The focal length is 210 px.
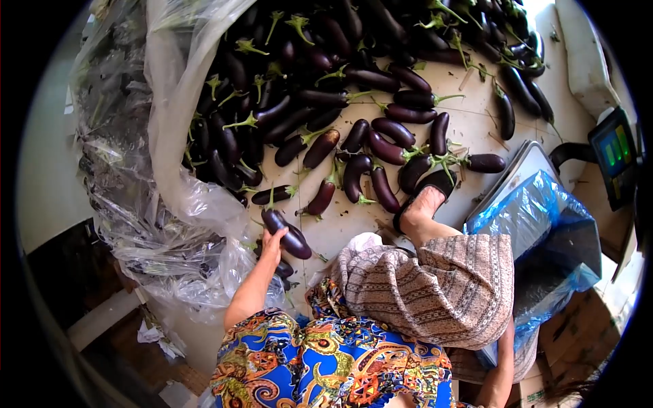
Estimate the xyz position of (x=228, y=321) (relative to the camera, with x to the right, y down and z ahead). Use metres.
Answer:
(-0.219, 0.241, 0.349)

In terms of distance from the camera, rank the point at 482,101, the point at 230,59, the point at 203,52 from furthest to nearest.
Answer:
the point at 482,101, the point at 230,59, the point at 203,52

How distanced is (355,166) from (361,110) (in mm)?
171

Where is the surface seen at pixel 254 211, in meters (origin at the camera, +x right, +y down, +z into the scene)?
(-0.312, 0.021, 0.796)

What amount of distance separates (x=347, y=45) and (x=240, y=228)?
0.721 m

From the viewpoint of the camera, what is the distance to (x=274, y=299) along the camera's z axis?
0.787 metres

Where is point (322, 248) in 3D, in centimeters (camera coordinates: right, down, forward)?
(-3.5, 15.2, 74.7)

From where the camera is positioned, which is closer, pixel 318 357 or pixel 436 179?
pixel 318 357

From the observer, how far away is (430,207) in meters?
0.513

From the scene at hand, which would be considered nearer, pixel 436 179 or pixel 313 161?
pixel 436 179

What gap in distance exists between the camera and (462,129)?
0.488m

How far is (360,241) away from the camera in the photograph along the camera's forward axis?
529 mm

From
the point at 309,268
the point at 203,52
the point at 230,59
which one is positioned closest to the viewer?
the point at 203,52

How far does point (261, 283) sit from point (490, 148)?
74.8 centimetres

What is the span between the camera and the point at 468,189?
1.731 ft

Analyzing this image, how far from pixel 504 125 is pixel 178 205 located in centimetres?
93.7

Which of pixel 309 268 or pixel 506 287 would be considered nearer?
pixel 506 287

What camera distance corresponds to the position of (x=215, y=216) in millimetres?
560

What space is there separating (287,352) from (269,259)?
0.363 meters

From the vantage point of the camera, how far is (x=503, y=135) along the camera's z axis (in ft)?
1.430

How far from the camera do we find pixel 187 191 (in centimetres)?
43.6

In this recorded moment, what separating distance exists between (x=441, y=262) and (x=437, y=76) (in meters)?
0.524

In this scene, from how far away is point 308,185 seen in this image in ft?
2.204
